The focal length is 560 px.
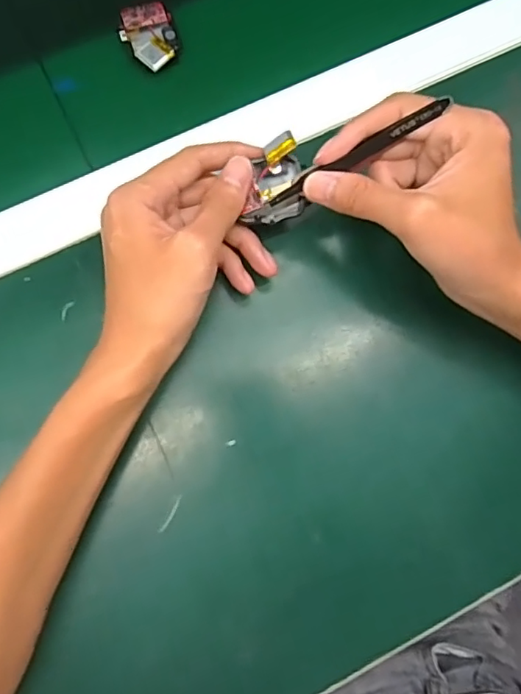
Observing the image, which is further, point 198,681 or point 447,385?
point 447,385

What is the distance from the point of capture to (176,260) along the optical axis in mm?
280

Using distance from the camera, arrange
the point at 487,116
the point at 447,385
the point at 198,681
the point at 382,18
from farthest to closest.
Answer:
the point at 382,18
the point at 447,385
the point at 198,681
the point at 487,116

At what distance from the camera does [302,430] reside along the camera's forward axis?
0.351 m

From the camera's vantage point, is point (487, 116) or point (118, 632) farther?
point (118, 632)

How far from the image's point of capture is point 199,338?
0.350 m

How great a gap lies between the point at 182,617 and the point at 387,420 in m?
0.162

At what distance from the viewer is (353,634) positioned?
332 millimetres

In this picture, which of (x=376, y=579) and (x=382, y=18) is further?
(x=382, y=18)

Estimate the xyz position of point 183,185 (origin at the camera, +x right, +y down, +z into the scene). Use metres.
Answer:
(-0.042, -0.089, 0.299)

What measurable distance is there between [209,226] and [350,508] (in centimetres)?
18.6

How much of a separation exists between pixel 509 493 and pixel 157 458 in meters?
0.212

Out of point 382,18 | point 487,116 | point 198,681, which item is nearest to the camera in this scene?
point 487,116

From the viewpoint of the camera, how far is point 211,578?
333mm

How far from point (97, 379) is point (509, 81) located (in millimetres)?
336

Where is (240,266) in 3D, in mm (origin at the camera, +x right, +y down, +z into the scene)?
(-13, -49, 335)

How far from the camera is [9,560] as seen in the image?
0.275 meters

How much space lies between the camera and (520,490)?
35.2 centimetres

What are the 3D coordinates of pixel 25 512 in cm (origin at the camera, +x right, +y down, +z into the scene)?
(-11.2, 7.8, 27.4)

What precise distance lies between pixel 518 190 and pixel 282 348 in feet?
0.637

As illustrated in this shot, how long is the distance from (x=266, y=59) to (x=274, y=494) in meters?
0.495

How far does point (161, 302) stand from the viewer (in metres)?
0.284

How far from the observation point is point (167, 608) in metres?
0.326
